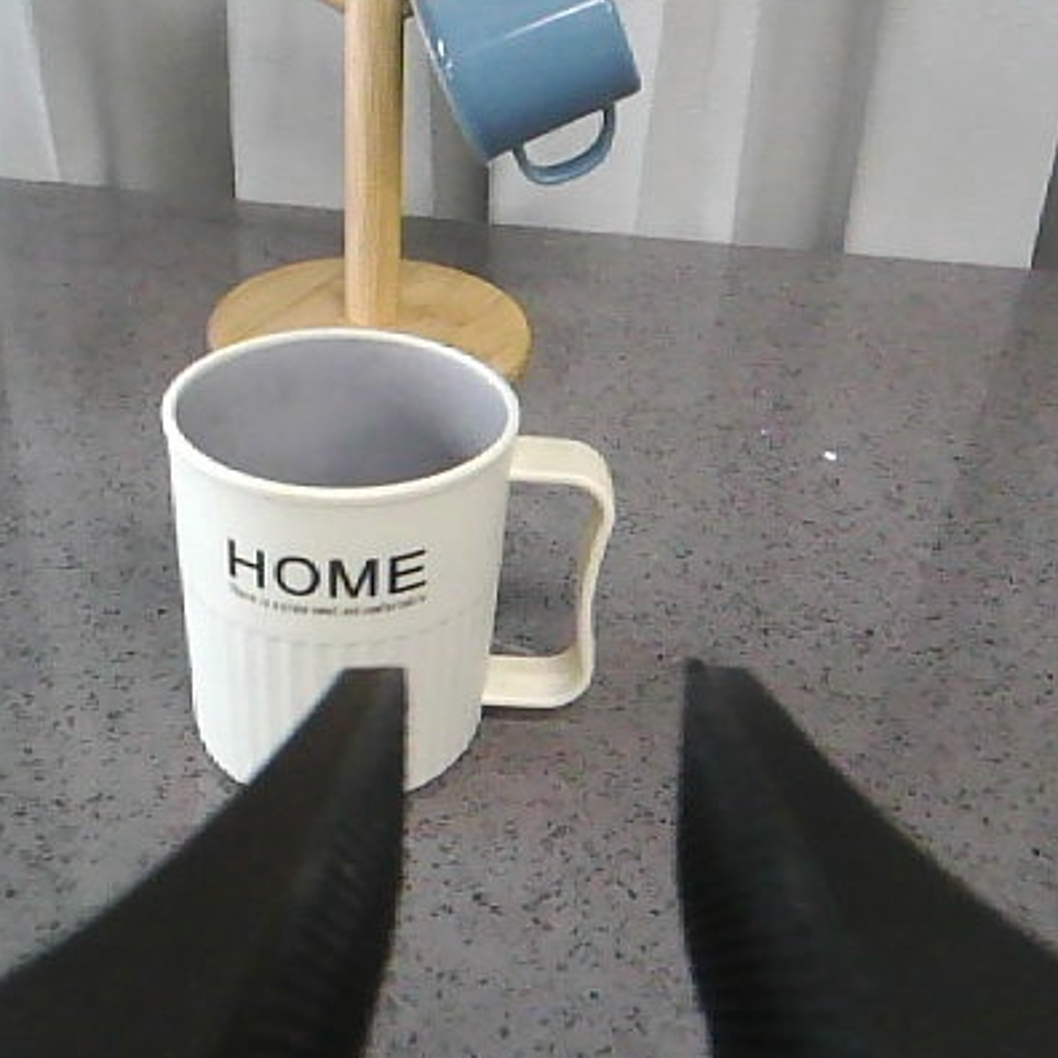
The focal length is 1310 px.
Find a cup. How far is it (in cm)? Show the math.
Location: (343, 460)
Edge pixels: (373, 333), (423, 782)
Apparent span = √((423 − 373)² + (782 − 333)²) = 452 px
Real span ≈ 11.6 cm
Distance = focal length × real span ÷ apparent span = 1310 × 11.6 ÷ 452 = 33.6 cm
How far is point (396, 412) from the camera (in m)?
0.353
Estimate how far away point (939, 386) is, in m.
0.557
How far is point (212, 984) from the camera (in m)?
0.067
